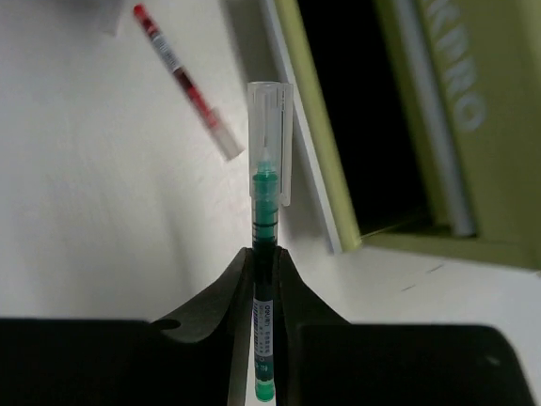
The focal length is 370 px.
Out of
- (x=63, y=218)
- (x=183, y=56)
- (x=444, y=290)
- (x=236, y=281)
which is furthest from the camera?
(x=444, y=290)

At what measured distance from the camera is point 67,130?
0.290 metres

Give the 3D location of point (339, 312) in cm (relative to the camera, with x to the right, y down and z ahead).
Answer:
(6.2, 9.9, 32.8)

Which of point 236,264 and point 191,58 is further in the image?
point 191,58

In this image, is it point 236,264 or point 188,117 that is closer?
point 236,264

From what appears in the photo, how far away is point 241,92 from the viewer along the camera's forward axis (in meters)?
0.319

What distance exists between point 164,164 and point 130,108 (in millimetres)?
52

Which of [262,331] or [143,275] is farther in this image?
[143,275]

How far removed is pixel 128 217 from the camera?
0.296m

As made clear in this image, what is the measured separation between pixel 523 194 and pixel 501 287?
0.843 feet

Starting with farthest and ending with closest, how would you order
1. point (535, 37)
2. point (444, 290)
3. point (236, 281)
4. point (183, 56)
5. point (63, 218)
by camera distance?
1. point (444, 290)
2. point (183, 56)
3. point (63, 218)
4. point (535, 37)
5. point (236, 281)

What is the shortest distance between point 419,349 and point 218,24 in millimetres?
335

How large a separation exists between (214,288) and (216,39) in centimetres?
27.2

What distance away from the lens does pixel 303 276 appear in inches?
12.72

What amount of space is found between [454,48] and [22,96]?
29.7cm

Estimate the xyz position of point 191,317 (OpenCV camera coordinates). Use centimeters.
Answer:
(-1.7, 2.5, 8.0)

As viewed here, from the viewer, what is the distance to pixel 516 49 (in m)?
0.149

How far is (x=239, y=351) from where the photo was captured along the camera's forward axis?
0.276 feet

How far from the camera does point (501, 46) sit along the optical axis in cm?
15.4

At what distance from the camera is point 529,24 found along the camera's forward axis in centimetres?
14.3

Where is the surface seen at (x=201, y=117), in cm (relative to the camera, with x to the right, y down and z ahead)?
(-5.7, -7.1, 30.9)

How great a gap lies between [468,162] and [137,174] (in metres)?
0.236

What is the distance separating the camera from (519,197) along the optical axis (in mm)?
163
